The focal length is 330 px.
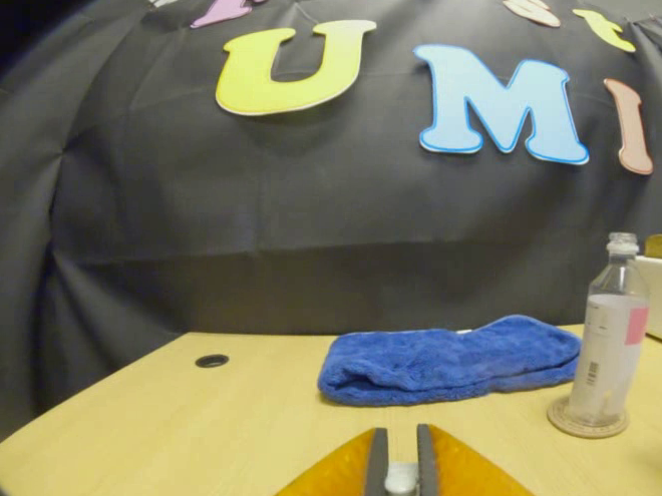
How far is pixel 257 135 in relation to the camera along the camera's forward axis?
1.921ft

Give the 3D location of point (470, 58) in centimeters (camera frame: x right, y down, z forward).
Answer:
(27.0, -49.7, 55.2)

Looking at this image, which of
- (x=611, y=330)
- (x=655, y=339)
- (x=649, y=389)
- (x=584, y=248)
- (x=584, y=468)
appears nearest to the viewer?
(x=584, y=468)

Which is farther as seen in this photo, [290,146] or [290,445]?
[290,146]

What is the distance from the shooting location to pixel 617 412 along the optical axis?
0.562 feet

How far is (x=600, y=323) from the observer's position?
0.629ft

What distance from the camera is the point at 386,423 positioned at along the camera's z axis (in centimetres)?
27.3

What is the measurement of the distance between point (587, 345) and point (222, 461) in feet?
1.153

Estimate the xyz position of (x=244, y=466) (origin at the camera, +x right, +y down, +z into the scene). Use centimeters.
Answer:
(-8.7, 20.2, 20.8)

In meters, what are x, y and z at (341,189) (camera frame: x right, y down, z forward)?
(0.016, -0.119, 0.569)

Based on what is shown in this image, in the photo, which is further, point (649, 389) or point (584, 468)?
point (649, 389)

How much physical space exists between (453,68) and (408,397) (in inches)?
27.55

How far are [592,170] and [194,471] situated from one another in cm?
84.0

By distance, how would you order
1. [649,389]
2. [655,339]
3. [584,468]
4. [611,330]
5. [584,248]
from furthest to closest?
[584,248] > [655,339] > [649,389] > [611,330] > [584,468]

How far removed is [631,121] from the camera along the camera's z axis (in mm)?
460

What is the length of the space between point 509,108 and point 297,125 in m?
0.423

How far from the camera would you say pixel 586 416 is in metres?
0.186

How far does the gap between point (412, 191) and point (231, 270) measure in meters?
0.370

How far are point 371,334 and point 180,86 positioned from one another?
0.736 metres

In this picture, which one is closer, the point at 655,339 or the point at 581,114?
the point at 655,339

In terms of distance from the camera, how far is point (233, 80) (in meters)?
0.596

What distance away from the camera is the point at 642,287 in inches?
6.79

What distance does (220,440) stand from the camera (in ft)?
0.816
